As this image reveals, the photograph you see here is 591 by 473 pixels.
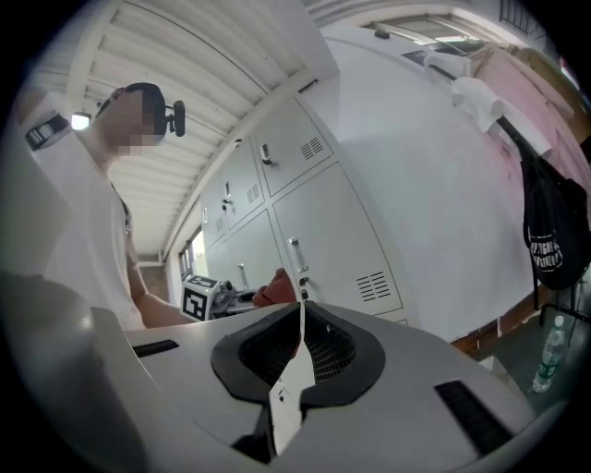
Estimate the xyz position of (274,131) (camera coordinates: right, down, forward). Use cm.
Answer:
(-10.1, -43.8, 50.6)

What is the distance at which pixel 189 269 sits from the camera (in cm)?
283.4

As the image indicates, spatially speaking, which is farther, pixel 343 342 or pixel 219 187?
pixel 219 187

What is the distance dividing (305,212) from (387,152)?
27.93 inches

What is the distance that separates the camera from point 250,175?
0.56 meters

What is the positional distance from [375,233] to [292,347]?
11.69 inches

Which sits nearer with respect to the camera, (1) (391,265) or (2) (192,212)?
(1) (391,265)

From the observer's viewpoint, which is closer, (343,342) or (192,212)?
(343,342)

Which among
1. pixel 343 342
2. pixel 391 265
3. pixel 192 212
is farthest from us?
pixel 192 212

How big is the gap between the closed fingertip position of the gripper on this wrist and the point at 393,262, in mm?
280

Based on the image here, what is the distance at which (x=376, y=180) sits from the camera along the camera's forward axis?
713mm

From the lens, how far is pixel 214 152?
1.55 m

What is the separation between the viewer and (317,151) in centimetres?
39.8

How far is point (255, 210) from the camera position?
20.53 inches

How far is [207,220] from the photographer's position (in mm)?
757

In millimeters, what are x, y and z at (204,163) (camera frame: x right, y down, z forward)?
(-1334, -1026, 1633)

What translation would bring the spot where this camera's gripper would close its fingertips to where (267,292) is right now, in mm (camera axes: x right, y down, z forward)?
(-45, 42, 114)

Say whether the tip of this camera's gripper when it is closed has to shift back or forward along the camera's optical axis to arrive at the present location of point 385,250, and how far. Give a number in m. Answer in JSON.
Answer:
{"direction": "forward", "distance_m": 0.182}

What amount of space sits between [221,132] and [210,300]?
1.94 meters

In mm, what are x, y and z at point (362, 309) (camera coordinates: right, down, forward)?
(156, 181, 303)

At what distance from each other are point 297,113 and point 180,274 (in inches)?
174.42

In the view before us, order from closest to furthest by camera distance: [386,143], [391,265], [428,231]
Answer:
[391,265] → [428,231] → [386,143]

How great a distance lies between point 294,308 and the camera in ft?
0.31

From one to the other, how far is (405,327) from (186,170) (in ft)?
8.15

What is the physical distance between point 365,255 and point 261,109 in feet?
5.65

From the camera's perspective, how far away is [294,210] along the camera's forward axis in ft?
1.40

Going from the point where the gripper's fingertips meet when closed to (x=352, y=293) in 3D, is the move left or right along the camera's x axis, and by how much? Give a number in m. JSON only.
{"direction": "right", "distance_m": 0.140}
